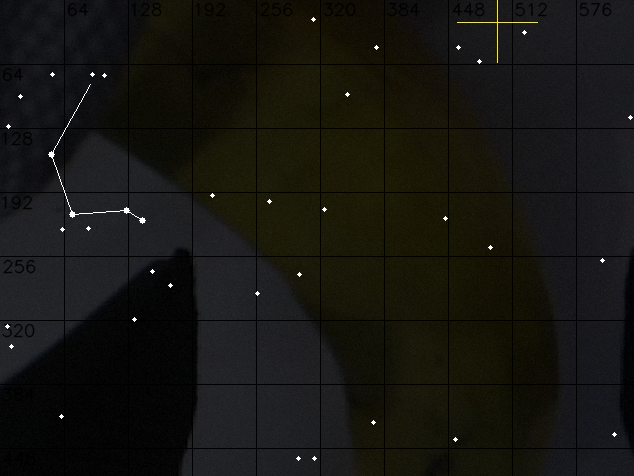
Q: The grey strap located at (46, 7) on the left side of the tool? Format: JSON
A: {"value": true}
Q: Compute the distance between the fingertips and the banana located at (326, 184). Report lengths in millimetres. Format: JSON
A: {"value_mm": 30}
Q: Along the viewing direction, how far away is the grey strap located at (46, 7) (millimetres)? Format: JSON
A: {"value_mm": 75}
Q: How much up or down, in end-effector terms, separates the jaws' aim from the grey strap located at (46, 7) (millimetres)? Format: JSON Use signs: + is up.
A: {"up_mm": 52}
